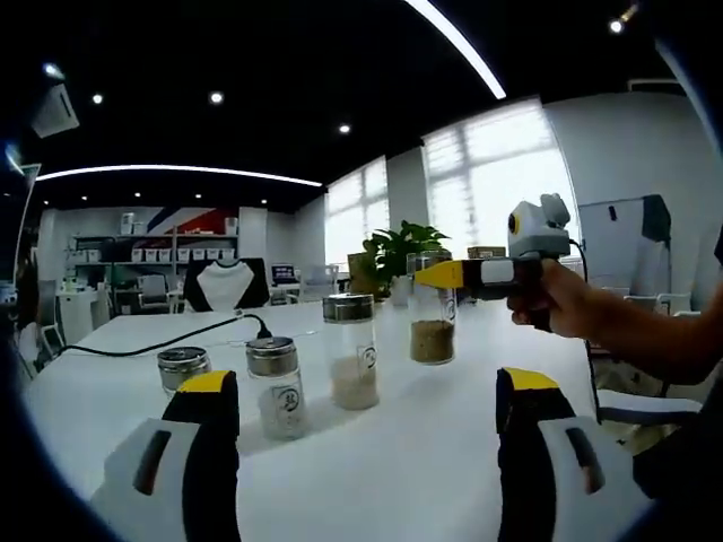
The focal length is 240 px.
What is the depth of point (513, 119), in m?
1.867
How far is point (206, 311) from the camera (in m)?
0.945
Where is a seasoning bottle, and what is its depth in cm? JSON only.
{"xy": [347, 311], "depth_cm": 22.3}
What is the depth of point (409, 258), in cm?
25.6
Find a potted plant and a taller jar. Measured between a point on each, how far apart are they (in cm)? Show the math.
Potted plant: pixel (388, 248), depth: about 101.8 cm
Taller jar: pixel (433, 305), depth: about 23.7 cm
Difference in the image plane: about 12.6 cm
Depth difference = 101.8 - 23.7 = 78.1 cm
Total distance = sqrt(difference in the image plane^2 + depth difference^2) = sqrt(12.6^2 + 78.1^2) = 79.1 cm
